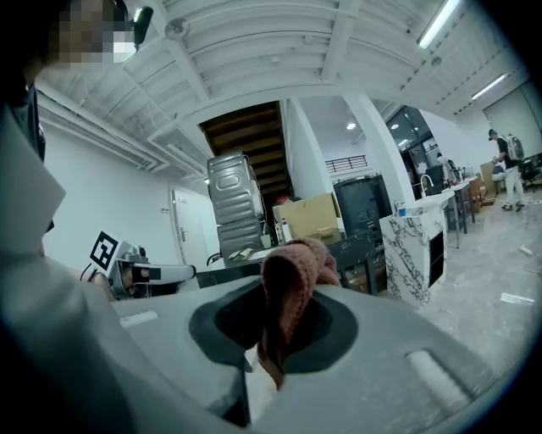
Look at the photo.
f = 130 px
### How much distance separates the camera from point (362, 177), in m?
It's about 1.429 m away.

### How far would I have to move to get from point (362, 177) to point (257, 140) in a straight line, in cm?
I'd say 180.4 cm.

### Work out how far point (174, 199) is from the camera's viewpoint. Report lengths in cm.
About 246.5 cm from the camera.

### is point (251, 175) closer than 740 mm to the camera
No

